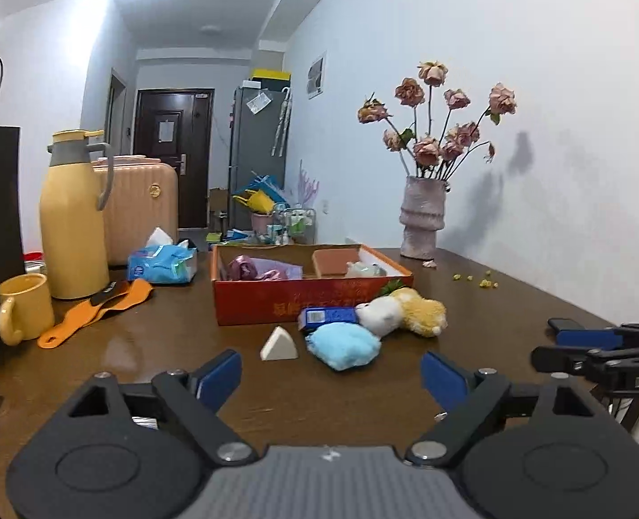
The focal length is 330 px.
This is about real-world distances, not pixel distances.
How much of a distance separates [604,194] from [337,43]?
2.069 metres

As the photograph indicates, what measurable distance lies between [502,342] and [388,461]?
0.510 meters

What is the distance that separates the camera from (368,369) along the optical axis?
39.6 cm

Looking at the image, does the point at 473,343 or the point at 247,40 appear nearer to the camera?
the point at 473,343

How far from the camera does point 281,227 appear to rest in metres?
2.512

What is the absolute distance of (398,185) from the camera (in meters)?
1.446

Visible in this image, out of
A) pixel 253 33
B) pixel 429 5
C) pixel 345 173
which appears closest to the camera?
pixel 429 5

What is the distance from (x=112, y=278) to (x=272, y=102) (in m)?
2.935

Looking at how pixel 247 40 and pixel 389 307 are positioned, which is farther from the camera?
pixel 247 40

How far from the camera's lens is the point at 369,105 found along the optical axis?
2.319 ft

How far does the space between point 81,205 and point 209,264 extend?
34.3 centimetres

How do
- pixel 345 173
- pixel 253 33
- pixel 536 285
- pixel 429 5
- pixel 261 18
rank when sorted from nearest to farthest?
pixel 536 285 < pixel 429 5 < pixel 345 173 < pixel 261 18 < pixel 253 33

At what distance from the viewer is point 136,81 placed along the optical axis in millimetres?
3840

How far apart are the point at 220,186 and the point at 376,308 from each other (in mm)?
4677

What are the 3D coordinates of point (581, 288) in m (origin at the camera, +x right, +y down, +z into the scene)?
(0.646, 0.066, 0.639)

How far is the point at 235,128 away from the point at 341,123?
148.5cm

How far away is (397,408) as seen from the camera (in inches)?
12.76

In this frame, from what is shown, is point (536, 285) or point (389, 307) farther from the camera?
point (536, 285)

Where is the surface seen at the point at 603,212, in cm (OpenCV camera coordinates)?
(66.5, -12.0, 56.7)

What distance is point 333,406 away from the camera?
12.80 inches

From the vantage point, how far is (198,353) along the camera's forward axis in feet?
1.315

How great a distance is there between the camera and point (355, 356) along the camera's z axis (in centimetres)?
38.3

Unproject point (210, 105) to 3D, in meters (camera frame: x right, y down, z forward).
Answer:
(-1.610, -2.273, 4.363)
